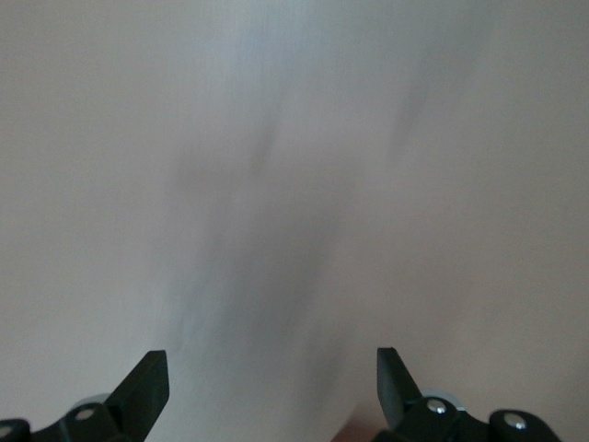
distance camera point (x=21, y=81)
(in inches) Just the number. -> 9.1
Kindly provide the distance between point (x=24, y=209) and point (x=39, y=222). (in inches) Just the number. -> 0.5
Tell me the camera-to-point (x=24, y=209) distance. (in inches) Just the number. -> 10.0
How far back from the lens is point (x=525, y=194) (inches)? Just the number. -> 11.1
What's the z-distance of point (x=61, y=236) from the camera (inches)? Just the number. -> 10.3
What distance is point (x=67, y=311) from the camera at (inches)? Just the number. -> 10.9
